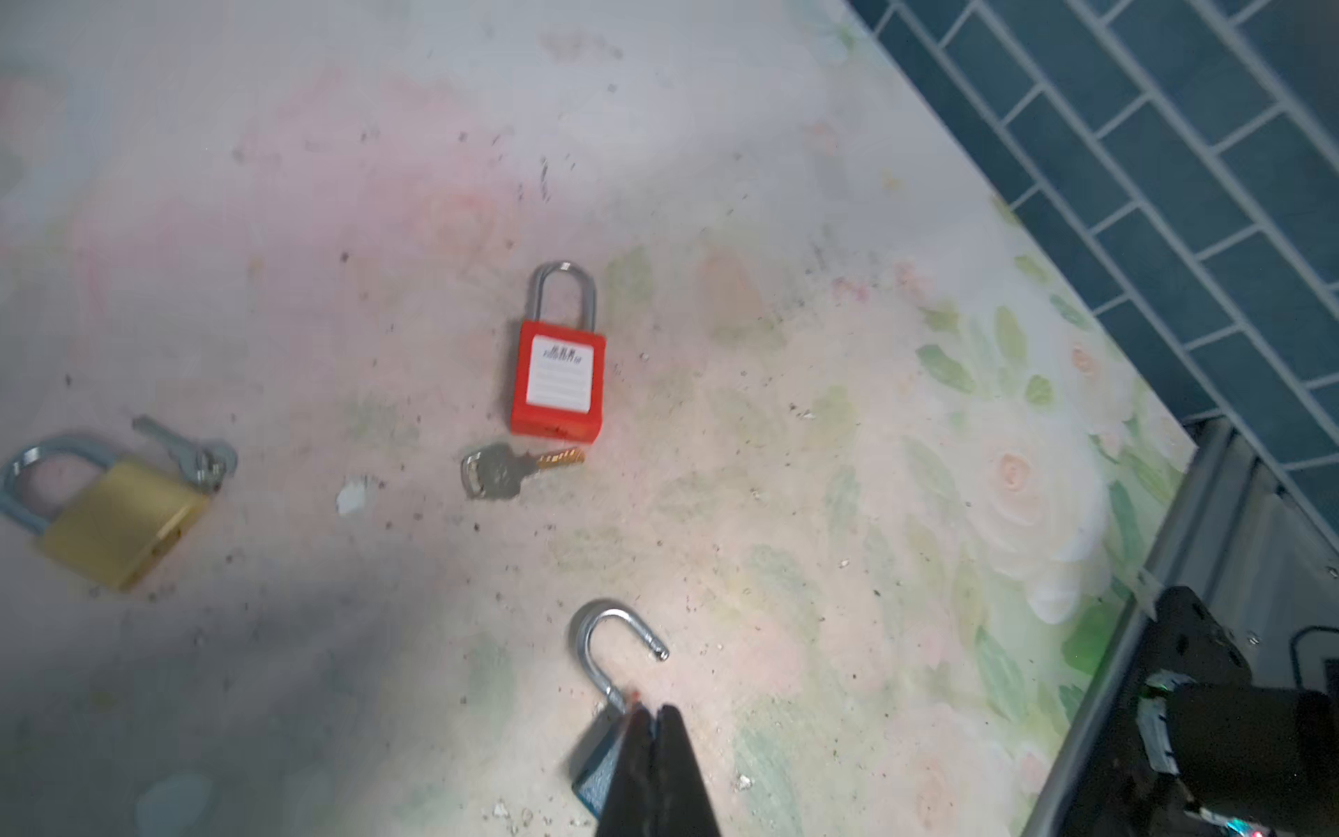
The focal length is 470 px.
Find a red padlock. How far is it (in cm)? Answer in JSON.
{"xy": [560, 358], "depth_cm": 21.0}
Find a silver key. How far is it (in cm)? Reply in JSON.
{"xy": [206, 460], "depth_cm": 17.5}
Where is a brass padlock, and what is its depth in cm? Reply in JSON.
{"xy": [123, 521], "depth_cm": 15.5}
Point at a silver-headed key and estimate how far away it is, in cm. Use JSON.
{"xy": [495, 469], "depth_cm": 20.6}
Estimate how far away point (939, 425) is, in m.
0.304
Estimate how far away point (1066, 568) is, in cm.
30.3
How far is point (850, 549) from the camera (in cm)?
25.3
